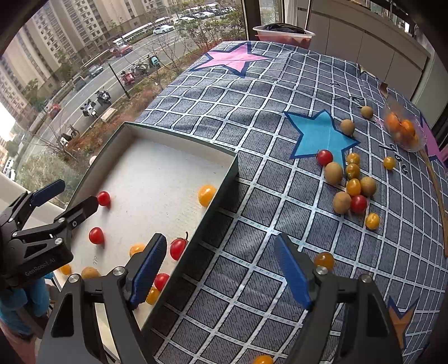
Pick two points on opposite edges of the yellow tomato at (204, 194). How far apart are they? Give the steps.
True size: about 2.4 cm
Endpoints: (200, 204), (210, 184)
Size in pixels = sqrt((210 - 200)^2 + (204 - 184)^2) = 22 px
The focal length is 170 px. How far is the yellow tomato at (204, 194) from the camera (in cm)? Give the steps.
Depth = focal length * true size / size in pixels = 170 * 2.4 / 22 = 18.5 cm
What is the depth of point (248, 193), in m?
0.20
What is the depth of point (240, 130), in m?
0.24
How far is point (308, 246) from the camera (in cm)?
16.1
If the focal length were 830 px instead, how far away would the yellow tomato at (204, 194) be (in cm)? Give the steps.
Depth = focal length * true size / size in pixels = 830 * 2.4 / 22 = 90.5 cm
